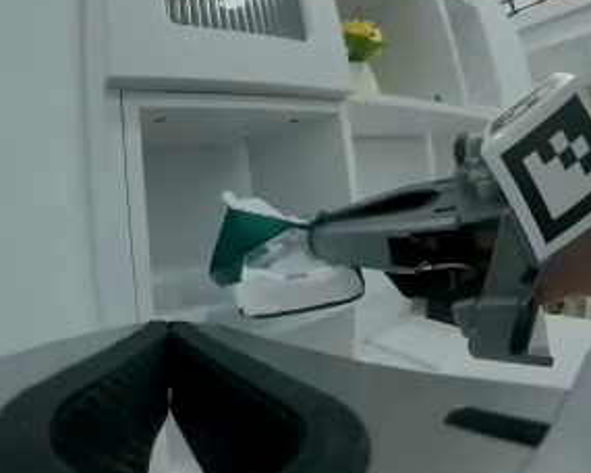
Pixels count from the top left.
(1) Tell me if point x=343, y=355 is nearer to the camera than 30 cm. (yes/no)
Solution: no
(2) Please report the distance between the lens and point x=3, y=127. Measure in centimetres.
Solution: I'd estimate 30.9 cm.
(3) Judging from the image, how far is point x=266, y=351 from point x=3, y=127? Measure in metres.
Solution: Looks like 0.507 m.
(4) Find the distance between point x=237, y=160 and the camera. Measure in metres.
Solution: Depth: 0.559 m.
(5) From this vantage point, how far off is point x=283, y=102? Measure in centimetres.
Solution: Point x=283, y=102 sits about 33.4 cm away.
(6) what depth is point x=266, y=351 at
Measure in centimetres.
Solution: Estimated at 9.6 cm.
